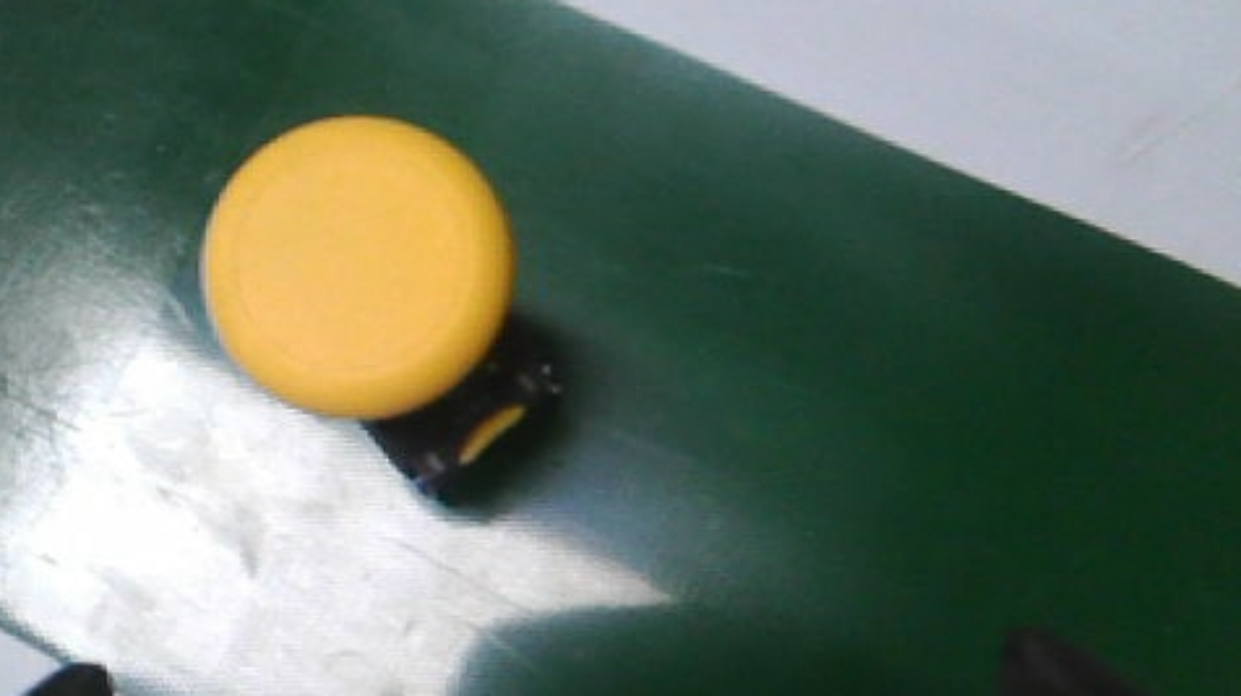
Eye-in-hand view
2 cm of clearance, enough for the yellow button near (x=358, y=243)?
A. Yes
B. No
B
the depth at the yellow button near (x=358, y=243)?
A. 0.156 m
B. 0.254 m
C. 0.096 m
A
